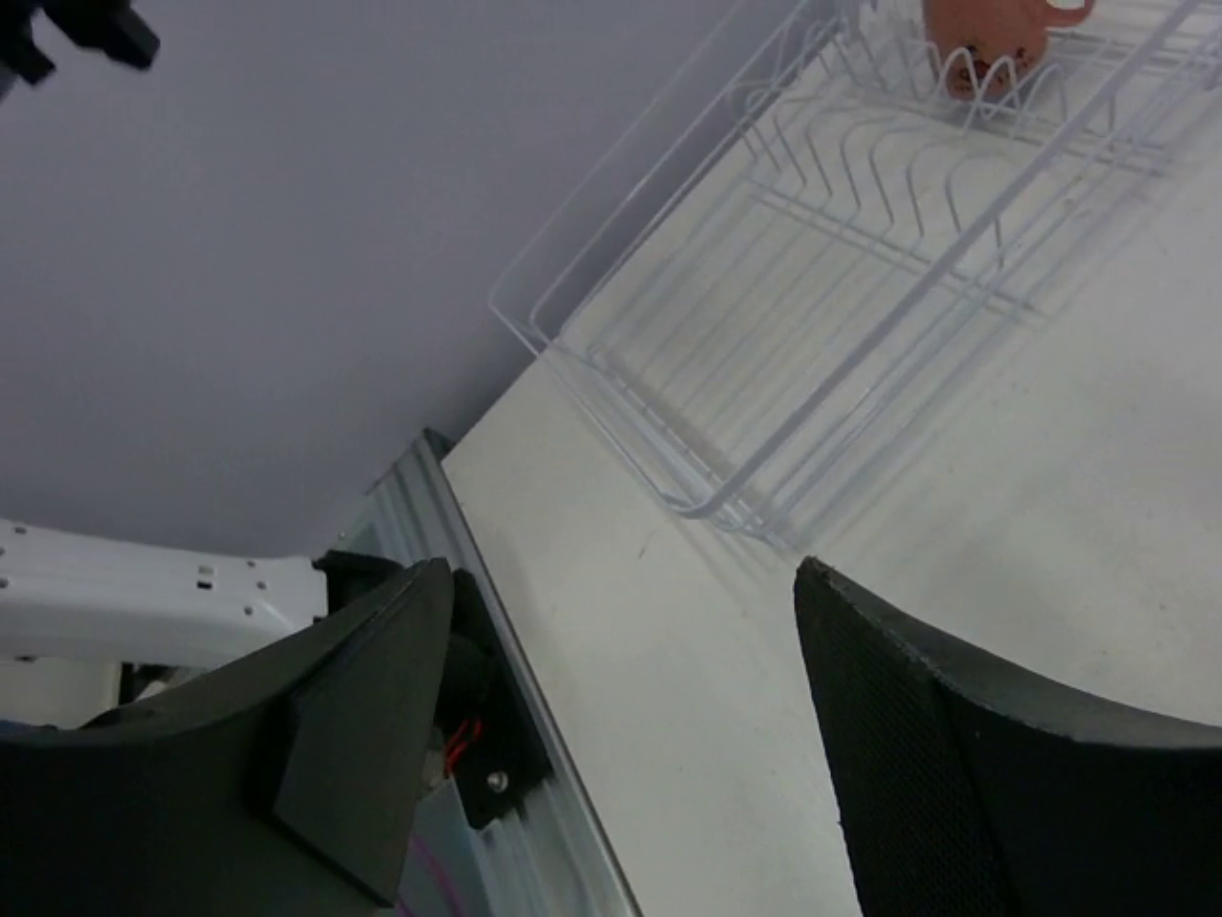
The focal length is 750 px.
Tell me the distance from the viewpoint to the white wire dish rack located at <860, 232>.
about 0.53 metres
